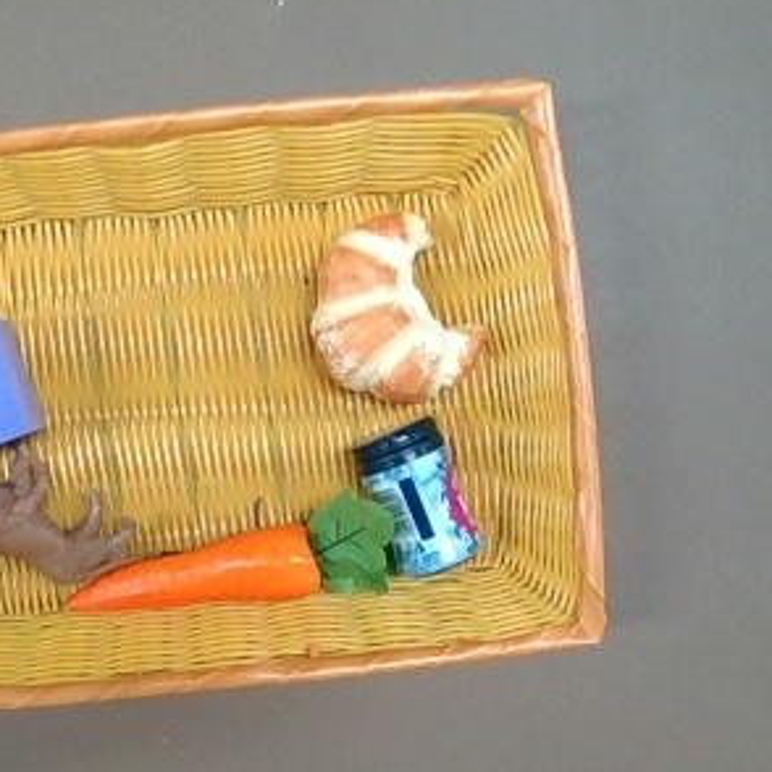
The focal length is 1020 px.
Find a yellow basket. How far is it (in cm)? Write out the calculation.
Position in the image: (148, 248)
Opposite edges: (153, 117), (217, 686)
Apparent span = sqrt((217 - 153)**2 + (686 - 117)**2) = 573 px
True span ~ 28.5 cm
Depth = focal length * true span / apparent span = 1020 * 28.5 / 573 = 50.7 cm
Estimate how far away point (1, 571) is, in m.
0.58
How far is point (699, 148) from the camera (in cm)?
55.2
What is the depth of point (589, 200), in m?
0.56
